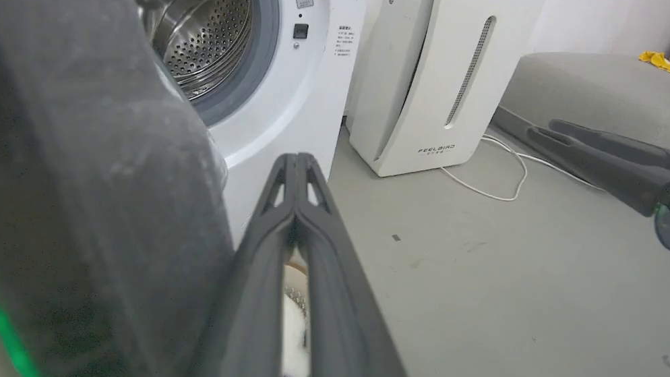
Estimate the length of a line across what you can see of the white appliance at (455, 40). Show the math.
True size ≈ 40.1 cm
Endpoints: (377, 16), (518, 60)
Apparent size = √((518 - 377)² + (60 - 16)²) = 148 px
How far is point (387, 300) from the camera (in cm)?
67.1
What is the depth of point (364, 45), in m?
1.054
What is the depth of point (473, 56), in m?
0.835
